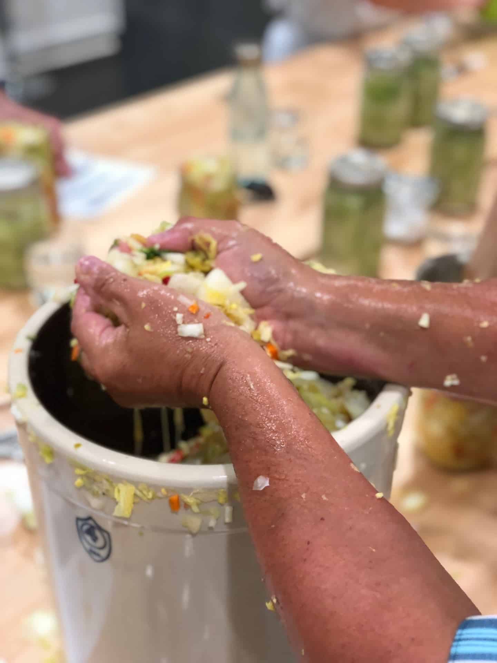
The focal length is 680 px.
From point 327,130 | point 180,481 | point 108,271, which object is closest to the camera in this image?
point 180,481

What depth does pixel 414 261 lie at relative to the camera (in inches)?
44.0

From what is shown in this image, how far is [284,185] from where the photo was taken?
1.31 metres

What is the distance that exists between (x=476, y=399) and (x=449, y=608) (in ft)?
0.59

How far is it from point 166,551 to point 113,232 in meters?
0.85

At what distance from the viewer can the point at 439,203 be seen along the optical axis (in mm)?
1288

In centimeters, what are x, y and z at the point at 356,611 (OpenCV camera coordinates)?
(5, 13, 31)

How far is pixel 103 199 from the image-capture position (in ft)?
4.09

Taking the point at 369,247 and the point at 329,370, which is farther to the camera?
the point at 369,247

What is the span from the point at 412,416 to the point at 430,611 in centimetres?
49

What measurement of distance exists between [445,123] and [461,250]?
15.2 inches

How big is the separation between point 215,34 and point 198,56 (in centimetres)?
30

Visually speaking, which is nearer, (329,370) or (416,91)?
(329,370)

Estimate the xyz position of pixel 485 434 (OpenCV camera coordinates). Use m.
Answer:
(0.24, 0.11, 0.69)

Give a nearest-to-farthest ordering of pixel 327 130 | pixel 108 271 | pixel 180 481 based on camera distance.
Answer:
pixel 180 481, pixel 108 271, pixel 327 130

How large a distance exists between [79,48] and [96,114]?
9.86 feet

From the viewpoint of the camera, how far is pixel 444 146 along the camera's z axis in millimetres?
1249

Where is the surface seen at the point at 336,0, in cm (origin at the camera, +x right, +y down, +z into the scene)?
(29, -108, 220)

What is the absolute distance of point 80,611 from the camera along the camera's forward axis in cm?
43

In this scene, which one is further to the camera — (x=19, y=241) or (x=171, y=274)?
(x=19, y=241)

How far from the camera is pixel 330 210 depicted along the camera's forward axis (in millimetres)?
1040

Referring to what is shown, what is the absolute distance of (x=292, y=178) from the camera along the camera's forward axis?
1339 mm

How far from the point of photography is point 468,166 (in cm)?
124
